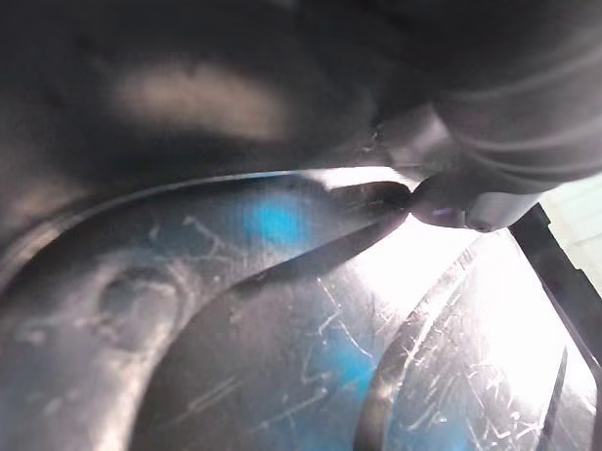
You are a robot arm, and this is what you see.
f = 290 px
From the camera's viewpoint, is the spot at pixel (x=383, y=231) closer in than the spot at pixel (x=299, y=419)? Answer: no
Check whether the distance from the camera to the spot at pixel (x=145, y=331) exceeds 9cm. Answer: no
what is distance of the spot at pixel (x=429, y=92) to the camera
Report lengths in centimeters. No need to be exact. Answer: 6cm
In this picture, how far from the camera is the spot at pixel (x=200, y=110) (centimeters)? No need to be exact. Answer: 6cm
What's the depth to the spot at pixel (x=234, y=377) (centimeters)? No need to be exact. Answer: 7cm
The spot at pixel (x=154, y=288) is how far from the camera (centimeters)? No need to be exact. Answer: 7cm
Q: distance between the spot at pixel (x=383, y=231) and the spot at pixel (x=299, y=419) (centimeters)? No need to be exact. Answer: 6cm
